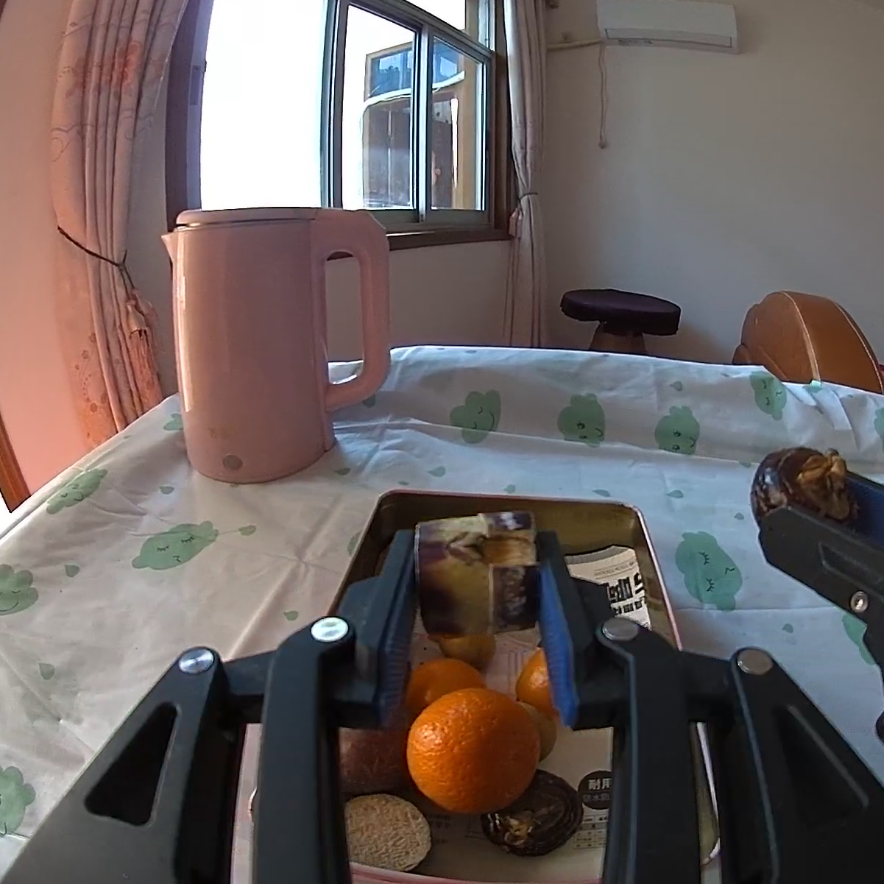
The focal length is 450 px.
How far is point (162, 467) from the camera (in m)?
0.324
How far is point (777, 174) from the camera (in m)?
1.701
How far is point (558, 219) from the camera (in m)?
2.350
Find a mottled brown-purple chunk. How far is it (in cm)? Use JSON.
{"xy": [478, 579], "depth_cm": 10.0}
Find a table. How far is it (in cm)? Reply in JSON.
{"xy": [120, 514], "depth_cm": 26.0}
